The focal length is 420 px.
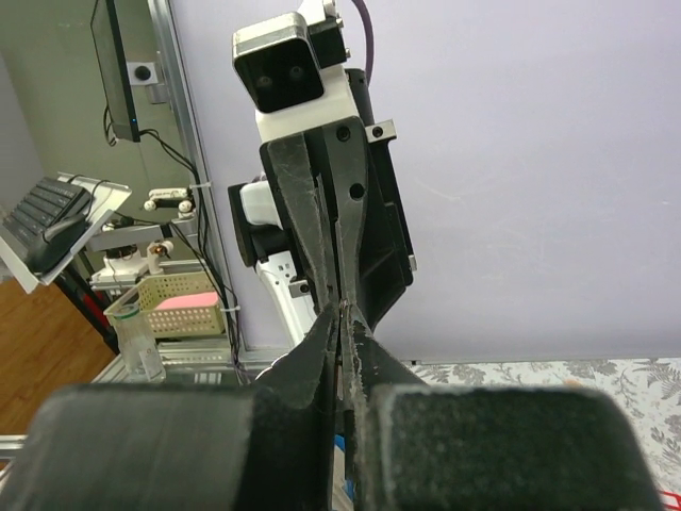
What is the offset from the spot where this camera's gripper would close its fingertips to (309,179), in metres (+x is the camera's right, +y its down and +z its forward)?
(-0.018, -0.061, 0.069)

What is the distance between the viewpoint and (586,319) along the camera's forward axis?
32.32 inches

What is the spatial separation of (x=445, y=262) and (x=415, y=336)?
177 millimetres

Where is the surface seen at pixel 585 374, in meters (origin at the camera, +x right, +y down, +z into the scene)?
(0.432, 0.204, 0.738)

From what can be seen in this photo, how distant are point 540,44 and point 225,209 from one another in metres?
0.612

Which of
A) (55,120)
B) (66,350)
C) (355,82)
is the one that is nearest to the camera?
(355,82)

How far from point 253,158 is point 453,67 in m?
0.378

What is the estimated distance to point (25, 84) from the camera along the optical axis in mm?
2241

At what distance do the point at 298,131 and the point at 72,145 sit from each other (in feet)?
8.787

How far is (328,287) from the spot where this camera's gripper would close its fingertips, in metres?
0.041

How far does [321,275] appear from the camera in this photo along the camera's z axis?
19.3cm

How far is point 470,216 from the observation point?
0.768 metres

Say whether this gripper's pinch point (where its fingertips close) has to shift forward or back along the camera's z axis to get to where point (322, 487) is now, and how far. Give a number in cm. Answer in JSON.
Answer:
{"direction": "back", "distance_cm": 8.1}

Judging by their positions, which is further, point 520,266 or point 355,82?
point 520,266

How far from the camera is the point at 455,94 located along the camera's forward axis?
0.691 metres

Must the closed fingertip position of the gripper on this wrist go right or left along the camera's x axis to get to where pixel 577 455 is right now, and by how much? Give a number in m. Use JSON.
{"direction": "right", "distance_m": 0.018}

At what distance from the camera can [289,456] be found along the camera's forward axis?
44 mm

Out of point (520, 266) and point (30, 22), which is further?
point (30, 22)

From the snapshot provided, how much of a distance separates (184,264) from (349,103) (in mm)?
1279

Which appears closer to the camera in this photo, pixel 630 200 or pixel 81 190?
pixel 81 190

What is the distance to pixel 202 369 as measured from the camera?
888mm

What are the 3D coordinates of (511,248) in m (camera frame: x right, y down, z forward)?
(0.314, -0.022, 0.782)

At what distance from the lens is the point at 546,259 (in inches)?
30.83

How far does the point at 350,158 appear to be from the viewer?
0.215 m

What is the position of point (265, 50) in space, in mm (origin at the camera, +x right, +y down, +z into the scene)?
(-40, -106, 210)

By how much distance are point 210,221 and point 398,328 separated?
0.437 m

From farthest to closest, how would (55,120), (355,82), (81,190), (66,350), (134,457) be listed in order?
(55,120) > (66,350) > (81,190) > (355,82) > (134,457)
